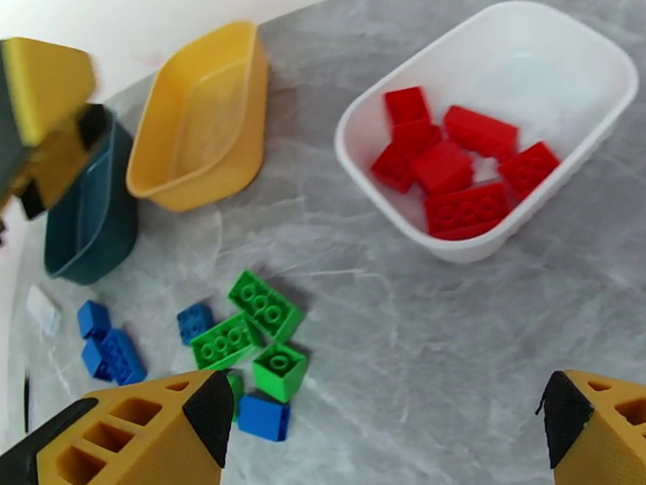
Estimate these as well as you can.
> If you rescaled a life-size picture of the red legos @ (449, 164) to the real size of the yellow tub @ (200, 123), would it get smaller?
No
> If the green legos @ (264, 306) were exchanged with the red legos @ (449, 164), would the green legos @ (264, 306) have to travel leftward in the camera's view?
No
